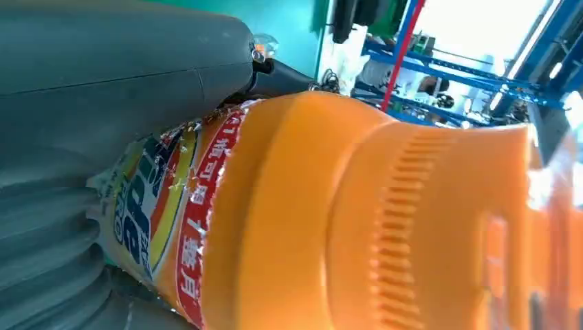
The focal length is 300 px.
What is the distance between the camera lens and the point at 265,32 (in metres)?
0.527
